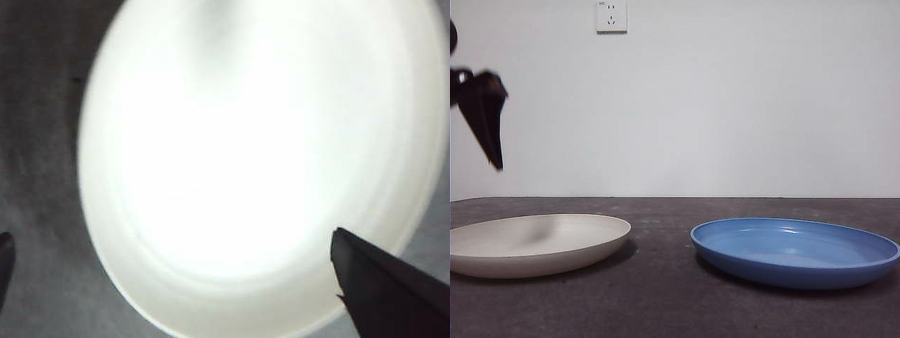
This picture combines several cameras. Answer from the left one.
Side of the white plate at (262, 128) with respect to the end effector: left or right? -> Right.
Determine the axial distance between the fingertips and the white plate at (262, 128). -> 4.0 in.
